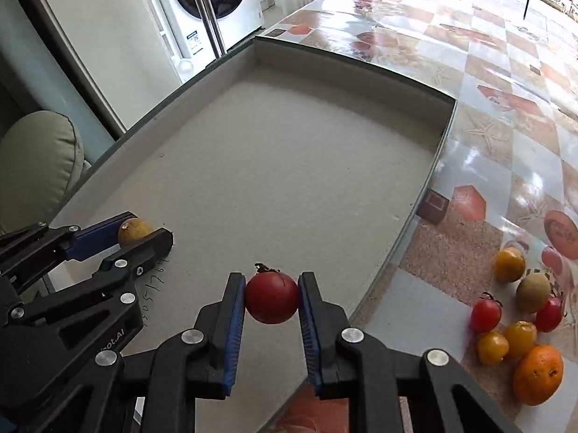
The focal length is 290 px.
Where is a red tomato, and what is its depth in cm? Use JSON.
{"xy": [272, 296], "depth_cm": 10.7}
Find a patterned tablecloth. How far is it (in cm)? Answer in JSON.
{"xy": [487, 45], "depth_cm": 27.1}
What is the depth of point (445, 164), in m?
0.189
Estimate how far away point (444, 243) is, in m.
0.160
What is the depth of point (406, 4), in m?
0.350
